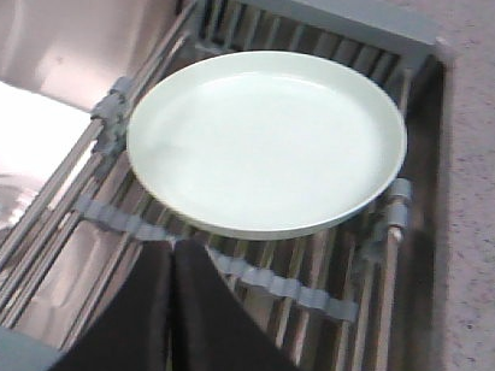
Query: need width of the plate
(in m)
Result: 0.176
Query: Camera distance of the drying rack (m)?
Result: 0.361
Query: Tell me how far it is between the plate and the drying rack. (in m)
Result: 0.103
